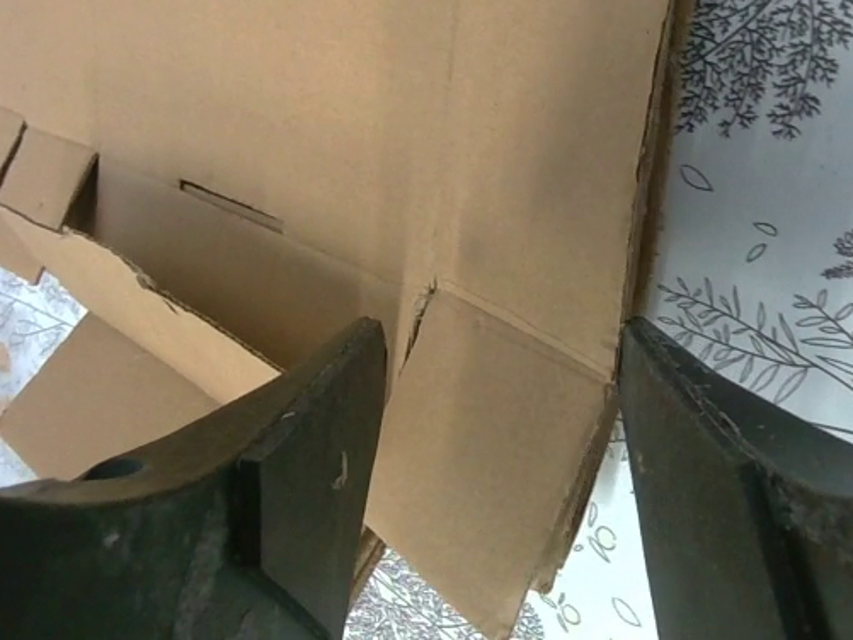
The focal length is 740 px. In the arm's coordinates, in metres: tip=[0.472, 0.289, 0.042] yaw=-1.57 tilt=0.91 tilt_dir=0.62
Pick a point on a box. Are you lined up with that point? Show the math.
Box: pixel (283, 43)
Spot straight below the gripper: (541, 314)
Offset right in the picture ≈ -0.089 m
Offset up in the picture ≈ 0.063 m
Picture right, in the arm's axes = (cos(yaw), sin(yaw)) = (cos(-1.57), sin(-1.57)) = (0.001, -1.000)
Picture up, in the arm's axes = (-sin(yaw), cos(yaw)) = (1.000, 0.001)
Move = offset right * picture right + offset up * picture up = -0.089 * (0.001, -1.000) + 0.063 * (1.000, 0.001) = (0.063, 0.089) m
Goal = tip + move = (0.472, 0.289) + (0.063, 0.089) = (0.535, 0.378) m
Distance to move = sqrt(0.063^2 + 0.089^2) = 0.109 m
Lined up (within 0.02 m)? 0.109 >= 0.02, so no
